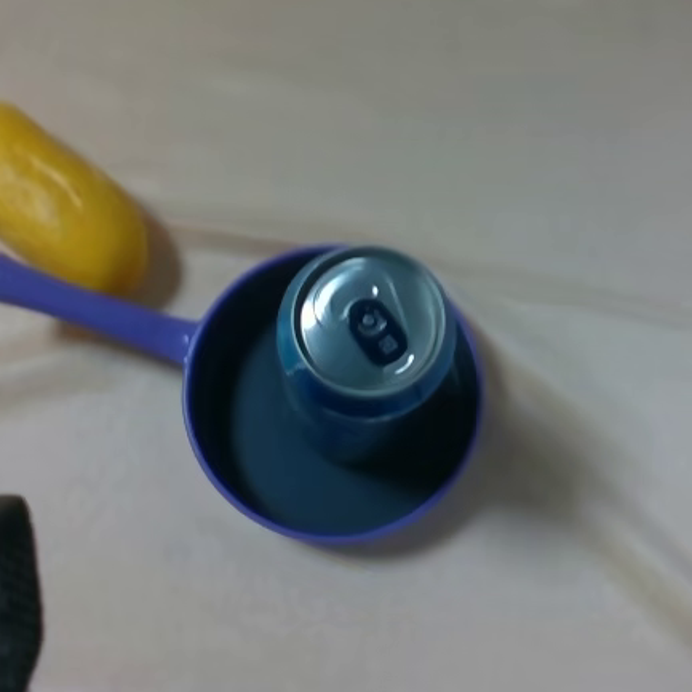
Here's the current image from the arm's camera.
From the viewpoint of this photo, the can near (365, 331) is 0.34 m away.
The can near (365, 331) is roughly 0.07 m across.
